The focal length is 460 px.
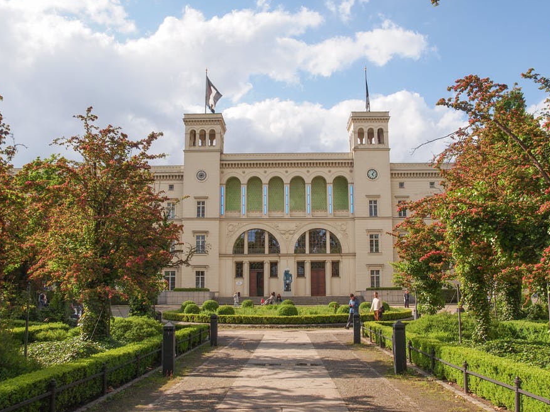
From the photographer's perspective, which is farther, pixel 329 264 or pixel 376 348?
pixel 329 264

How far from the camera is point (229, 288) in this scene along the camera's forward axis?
46.2 metres

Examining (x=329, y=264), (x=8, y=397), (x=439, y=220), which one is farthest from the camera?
(x=329, y=264)

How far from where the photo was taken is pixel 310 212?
47.1 m

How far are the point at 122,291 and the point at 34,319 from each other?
1192 centimetres

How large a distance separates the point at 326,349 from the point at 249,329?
9107mm

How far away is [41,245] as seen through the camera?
44.0 ft

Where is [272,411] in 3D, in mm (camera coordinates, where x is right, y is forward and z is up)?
(-43, 7865, -3529)

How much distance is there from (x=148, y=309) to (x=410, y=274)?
13.3 meters

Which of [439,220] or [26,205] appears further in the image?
[26,205]

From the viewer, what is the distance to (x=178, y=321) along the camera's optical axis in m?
26.8

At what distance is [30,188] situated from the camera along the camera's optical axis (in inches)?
484

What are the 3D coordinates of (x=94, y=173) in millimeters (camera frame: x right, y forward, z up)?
(-5163, 13301, 941)

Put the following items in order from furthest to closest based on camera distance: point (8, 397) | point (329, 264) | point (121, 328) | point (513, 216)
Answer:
point (329, 264)
point (121, 328)
point (513, 216)
point (8, 397)

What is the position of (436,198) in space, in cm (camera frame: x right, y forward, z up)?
(429, 1226, 21)

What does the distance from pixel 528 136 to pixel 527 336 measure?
8269 mm

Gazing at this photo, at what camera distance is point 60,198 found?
1295 cm

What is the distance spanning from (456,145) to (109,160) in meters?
9.22

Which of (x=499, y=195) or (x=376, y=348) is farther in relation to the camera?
(x=376, y=348)

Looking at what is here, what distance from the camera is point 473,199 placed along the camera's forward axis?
9265 mm

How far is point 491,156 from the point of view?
11119 mm

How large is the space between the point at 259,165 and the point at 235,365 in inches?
1434

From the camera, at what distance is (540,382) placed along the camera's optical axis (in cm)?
681
